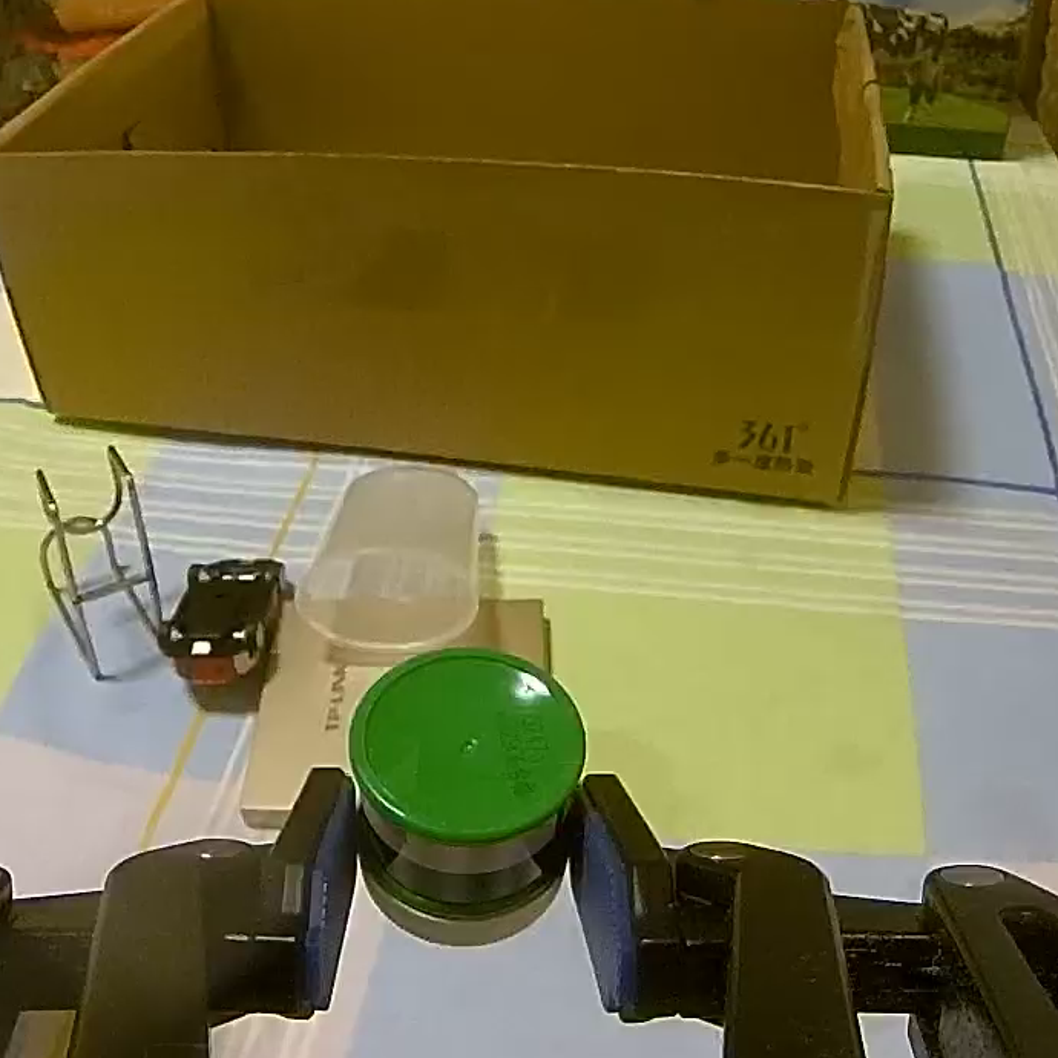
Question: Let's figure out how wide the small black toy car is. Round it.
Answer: 4cm

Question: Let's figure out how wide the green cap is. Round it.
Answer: 3cm

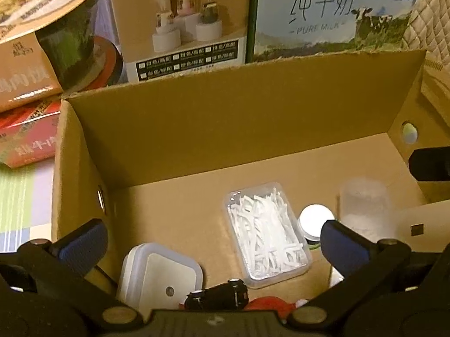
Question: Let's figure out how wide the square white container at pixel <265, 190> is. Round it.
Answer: 6cm

